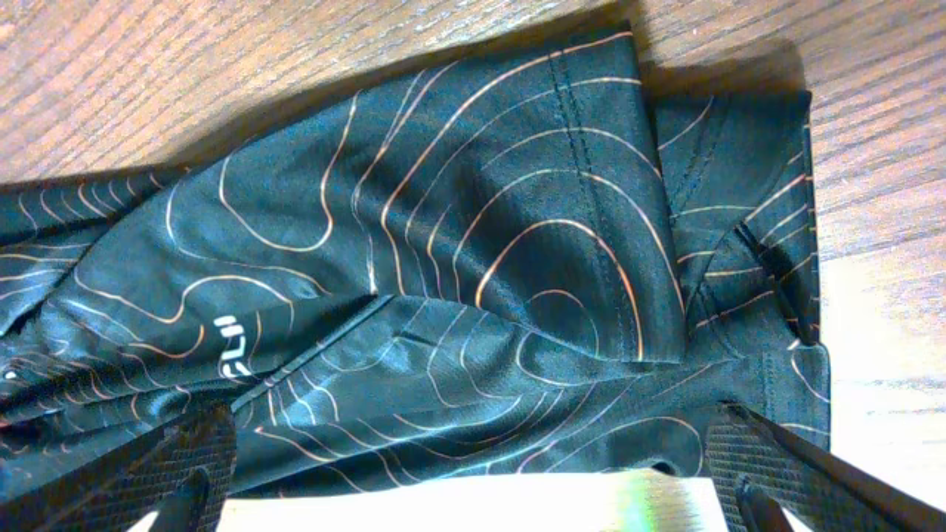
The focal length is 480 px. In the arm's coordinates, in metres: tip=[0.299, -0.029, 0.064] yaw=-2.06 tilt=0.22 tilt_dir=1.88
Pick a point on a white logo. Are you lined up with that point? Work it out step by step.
White logo: at (231, 330)
Going straight down, the gripper lands at: (494, 301)
Error right in the image ≈ -0.116 m
Error up in the image ≈ -0.056 m
Image right, in the arm's axes = (cos(yaw), sin(yaw)) = (cos(-2.06), sin(-2.06)) = (-0.470, -0.883)
Image up, in the arm's axes = (-sin(yaw), cos(yaw)) = (0.883, -0.470)
Move = error right × image right + error up × image up = -0.116 × (-0.470, -0.883) + (-0.056) × (0.883, -0.470) = (0.005, 0.129) m
Goal = tip + move = (0.299, -0.029) + (0.005, 0.129) = (0.304, 0.100) m
Distance to move = √(0.005² + 0.129²) = 0.129 m
Lined up (within 0.02 m)? 0.129 ≥ 0.02, so no
